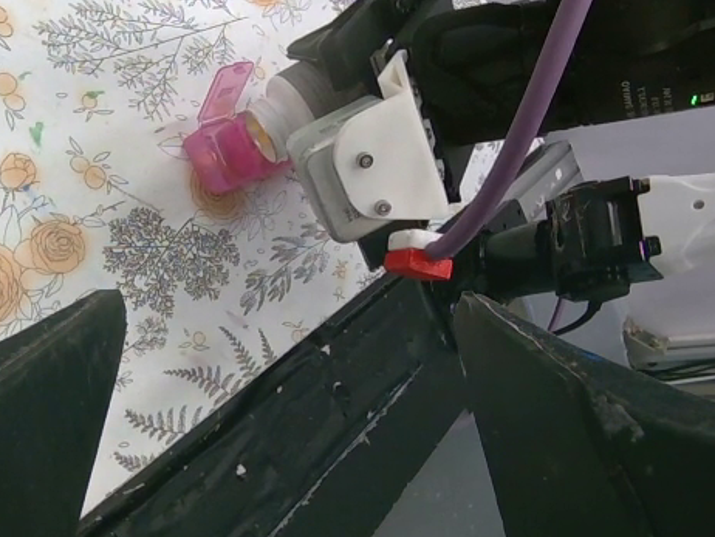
Query: between the spot at (706, 73) and the spot at (76, 469) which is further from camera
Result: spot at (706, 73)
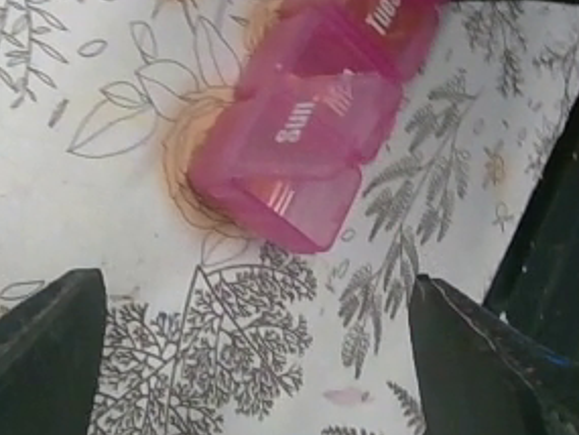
Query: between the spot at (163, 342) and the spot at (39, 368) which is further from camera
Result: spot at (163, 342)
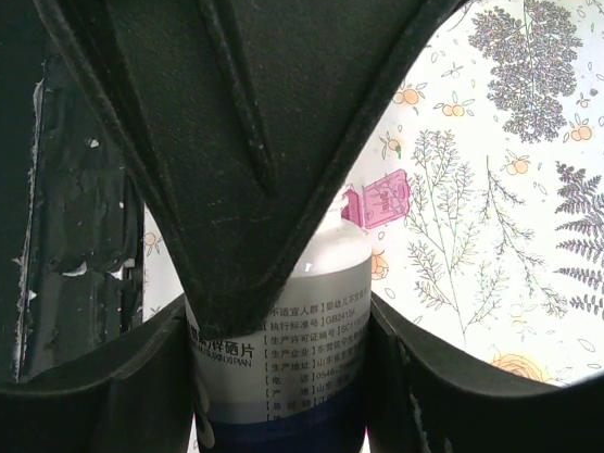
Query: between the spot at (322, 214) and the spot at (554, 343) which is further from camera
Result: spot at (554, 343)
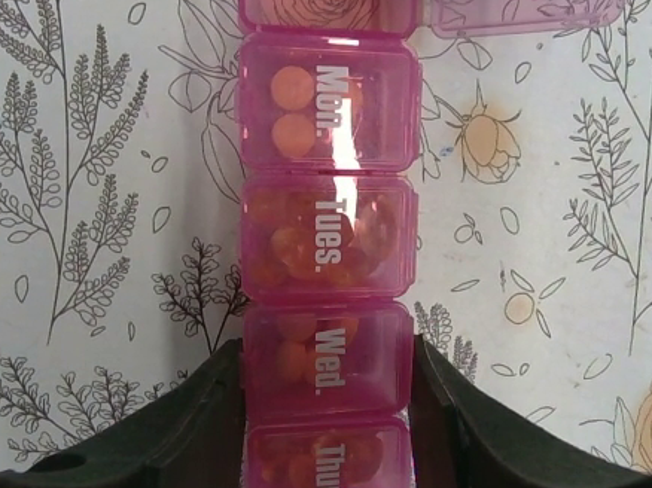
Query: between the spot at (155, 27) and the spot at (483, 466) which is further from camera
Result: spot at (155, 27)
